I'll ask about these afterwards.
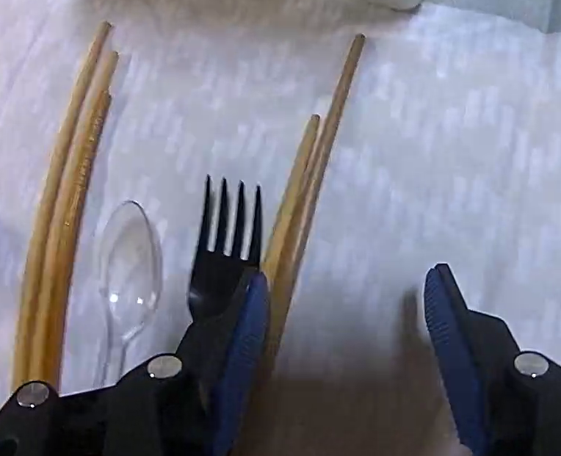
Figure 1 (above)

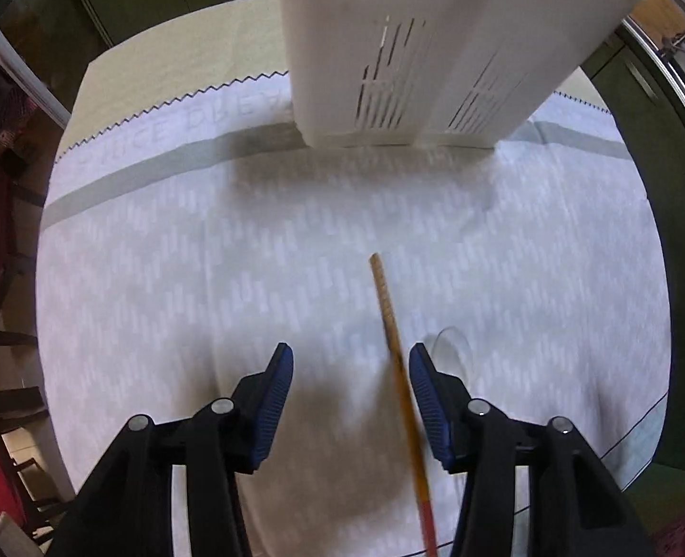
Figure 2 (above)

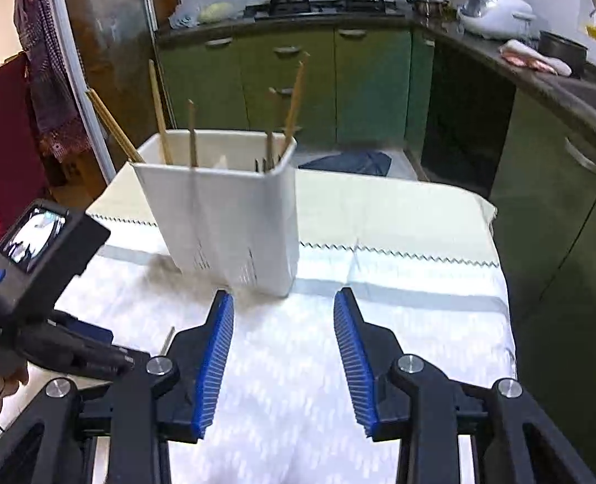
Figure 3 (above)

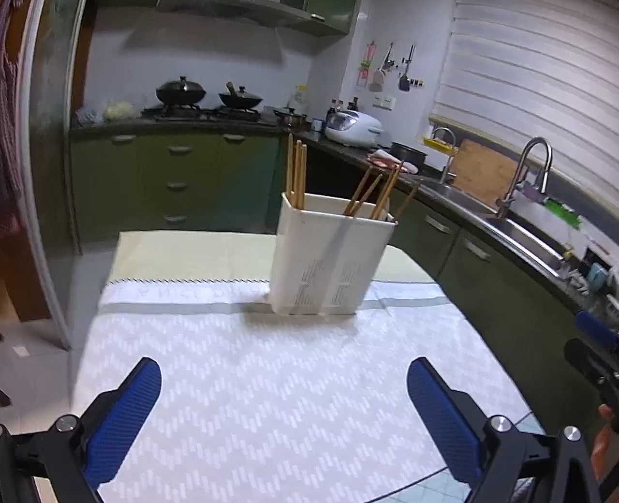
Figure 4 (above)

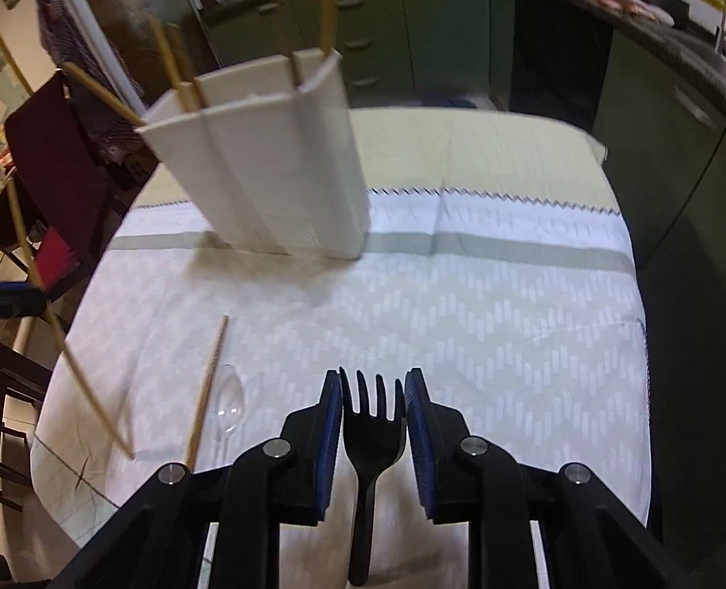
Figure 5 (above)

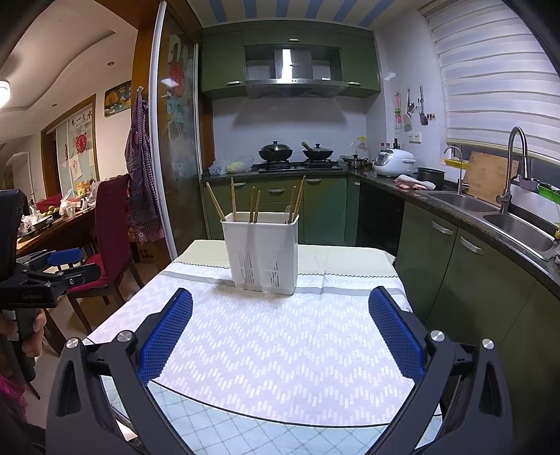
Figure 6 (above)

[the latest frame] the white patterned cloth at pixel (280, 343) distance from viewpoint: 0.314 metres
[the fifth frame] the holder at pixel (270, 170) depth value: 0.203 metres
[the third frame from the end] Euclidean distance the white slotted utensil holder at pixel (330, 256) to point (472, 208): 1.003 metres
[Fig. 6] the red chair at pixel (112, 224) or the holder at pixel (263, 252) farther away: the red chair
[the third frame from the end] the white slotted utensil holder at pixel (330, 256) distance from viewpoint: 0.371 metres
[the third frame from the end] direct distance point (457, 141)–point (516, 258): 0.968 metres
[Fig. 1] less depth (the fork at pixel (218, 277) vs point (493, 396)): point (493, 396)
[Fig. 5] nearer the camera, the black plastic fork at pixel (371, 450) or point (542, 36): the black plastic fork at pixel (371, 450)
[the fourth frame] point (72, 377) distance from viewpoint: 0.805 metres
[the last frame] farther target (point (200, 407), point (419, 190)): point (419, 190)
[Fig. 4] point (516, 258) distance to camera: 0.761 metres
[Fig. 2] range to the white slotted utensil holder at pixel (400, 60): 0.092 metres
